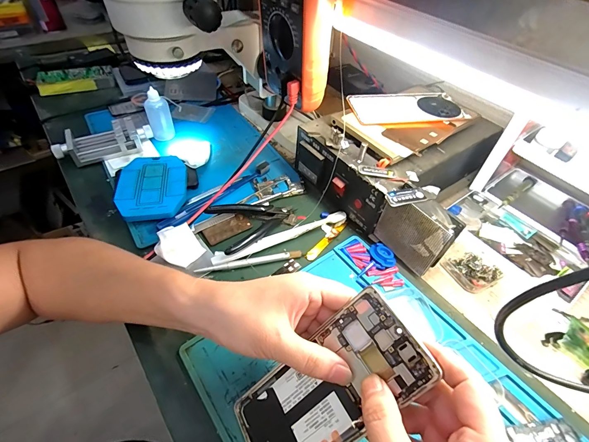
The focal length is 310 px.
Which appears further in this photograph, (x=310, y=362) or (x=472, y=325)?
(x=472, y=325)

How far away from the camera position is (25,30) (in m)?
0.709

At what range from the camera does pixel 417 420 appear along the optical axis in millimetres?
209

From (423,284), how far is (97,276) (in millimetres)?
347

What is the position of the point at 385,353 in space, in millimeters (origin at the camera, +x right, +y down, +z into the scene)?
(63, 92, 216)

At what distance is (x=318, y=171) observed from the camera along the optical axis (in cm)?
42.7

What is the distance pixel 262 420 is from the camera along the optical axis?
0.252m

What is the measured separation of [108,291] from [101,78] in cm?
53.9

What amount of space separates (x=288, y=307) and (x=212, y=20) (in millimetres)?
308

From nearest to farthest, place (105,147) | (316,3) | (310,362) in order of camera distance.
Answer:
(310,362) → (316,3) → (105,147)

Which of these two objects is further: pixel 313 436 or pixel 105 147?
pixel 105 147

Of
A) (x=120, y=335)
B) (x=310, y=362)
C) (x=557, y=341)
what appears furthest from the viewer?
(x=120, y=335)

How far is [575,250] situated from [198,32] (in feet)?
1.796

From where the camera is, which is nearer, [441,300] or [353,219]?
[441,300]

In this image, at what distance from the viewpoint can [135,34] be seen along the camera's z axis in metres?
0.350

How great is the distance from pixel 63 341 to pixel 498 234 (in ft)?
4.025

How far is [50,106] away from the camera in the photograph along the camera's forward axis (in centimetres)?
58.7

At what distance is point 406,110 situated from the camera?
0.432 m

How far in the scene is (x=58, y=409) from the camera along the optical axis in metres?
0.921

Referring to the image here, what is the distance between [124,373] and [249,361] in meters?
0.921

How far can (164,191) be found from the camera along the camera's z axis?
1.381ft

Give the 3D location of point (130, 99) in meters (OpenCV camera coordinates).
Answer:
(-0.319, -0.236, 0.602)

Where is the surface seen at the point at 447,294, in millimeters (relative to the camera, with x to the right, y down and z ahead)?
(182, 87, 367)
